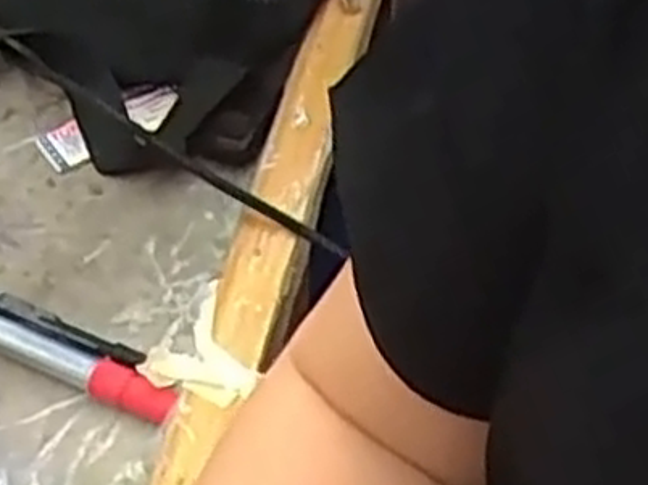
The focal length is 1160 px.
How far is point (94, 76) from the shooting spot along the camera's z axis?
610 millimetres

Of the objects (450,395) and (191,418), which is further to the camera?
(191,418)

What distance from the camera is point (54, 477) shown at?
0.47 m

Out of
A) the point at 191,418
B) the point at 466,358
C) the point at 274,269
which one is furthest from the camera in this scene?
the point at 274,269

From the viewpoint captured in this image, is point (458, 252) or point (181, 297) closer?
point (458, 252)

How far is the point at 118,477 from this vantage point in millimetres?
472

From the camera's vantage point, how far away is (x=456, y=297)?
31.3 cm

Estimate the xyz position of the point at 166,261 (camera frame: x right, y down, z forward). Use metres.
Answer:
(-0.074, 0.009, 0.546)

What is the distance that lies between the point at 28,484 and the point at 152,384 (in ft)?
0.21

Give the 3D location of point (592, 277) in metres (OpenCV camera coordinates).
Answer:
(0.059, 0.008, 0.255)

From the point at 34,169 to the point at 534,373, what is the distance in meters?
0.35

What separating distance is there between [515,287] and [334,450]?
101 millimetres

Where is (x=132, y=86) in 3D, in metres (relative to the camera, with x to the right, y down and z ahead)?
(-0.100, -0.081, 0.612)

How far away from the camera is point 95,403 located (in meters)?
0.49

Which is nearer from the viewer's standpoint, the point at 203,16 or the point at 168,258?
the point at 168,258

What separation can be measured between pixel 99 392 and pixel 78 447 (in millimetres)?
25

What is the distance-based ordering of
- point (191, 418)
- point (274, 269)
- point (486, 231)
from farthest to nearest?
point (274, 269)
point (191, 418)
point (486, 231)

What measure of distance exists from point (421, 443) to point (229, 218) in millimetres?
224

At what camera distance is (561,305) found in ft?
0.89

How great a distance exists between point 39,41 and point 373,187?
0.33m

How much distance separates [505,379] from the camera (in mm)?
315

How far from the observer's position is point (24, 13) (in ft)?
2.00

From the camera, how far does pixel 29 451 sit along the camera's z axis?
18.99 inches
